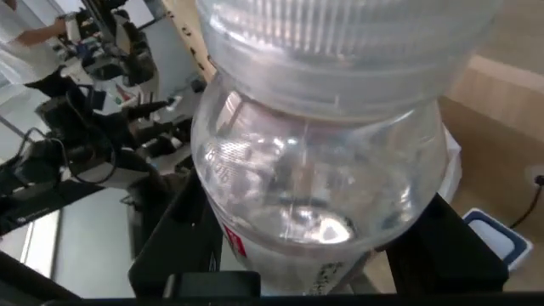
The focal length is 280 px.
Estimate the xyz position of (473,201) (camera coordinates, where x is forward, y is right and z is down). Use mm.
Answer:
(564, 411, 100)

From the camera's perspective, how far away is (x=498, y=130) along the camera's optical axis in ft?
2.026

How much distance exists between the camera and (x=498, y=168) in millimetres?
592

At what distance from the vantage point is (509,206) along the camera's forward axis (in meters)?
0.537

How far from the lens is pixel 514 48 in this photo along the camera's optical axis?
17.69 inches

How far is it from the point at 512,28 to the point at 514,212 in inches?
13.34

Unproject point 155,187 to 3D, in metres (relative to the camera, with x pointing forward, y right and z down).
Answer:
(0.557, -0.234, 0.071)

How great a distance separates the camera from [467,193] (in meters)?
0.578

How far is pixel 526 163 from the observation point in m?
0.578

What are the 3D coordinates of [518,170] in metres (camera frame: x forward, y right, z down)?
(0.576, 0.513, 0.038)

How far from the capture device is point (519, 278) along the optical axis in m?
0.460

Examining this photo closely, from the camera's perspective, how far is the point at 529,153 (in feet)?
1.913

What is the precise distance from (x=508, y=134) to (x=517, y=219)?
0.193 m

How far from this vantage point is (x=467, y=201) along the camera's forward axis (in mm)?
567
